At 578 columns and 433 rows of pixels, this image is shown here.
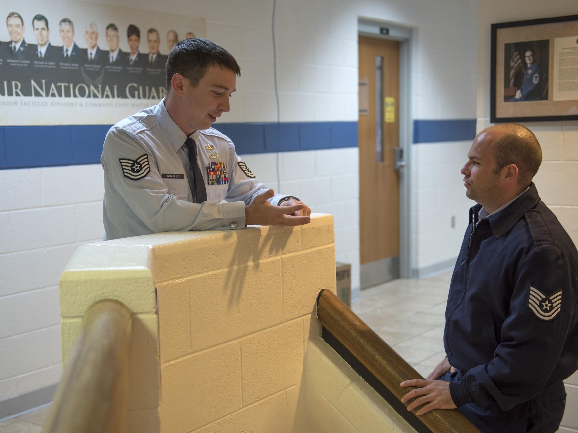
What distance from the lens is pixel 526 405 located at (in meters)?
1.52

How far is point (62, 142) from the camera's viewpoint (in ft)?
10.1

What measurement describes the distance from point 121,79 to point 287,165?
151cm

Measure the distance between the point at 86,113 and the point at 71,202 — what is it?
493 mm

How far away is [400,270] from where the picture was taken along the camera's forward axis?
19.8ft

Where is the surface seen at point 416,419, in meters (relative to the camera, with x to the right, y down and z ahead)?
(0.33, 0.53, 1.53)

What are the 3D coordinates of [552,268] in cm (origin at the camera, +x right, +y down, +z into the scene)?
(63, 12, 141)

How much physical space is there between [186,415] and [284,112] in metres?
3.30

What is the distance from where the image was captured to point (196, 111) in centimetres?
177

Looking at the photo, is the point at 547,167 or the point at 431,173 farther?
the point at 431,173

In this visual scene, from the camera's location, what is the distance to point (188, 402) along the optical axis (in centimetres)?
132

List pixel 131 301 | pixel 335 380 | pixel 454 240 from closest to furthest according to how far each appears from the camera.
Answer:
pixel 131 301
pixel 335 380
pixel 454 240

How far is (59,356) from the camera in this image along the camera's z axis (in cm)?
313

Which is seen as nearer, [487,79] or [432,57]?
[487,79]

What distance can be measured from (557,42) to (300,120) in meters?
2.30

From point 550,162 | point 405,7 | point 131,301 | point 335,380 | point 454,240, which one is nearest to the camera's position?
point 131,301

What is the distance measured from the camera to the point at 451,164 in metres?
6.38

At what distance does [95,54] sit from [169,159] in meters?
1.71

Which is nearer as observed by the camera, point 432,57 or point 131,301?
point 131,301

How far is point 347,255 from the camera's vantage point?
16.6ft

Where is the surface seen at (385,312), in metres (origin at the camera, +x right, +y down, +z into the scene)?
(0.79, 0.80, 4.83)

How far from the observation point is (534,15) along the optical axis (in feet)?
8.39

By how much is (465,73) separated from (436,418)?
564 centimetres
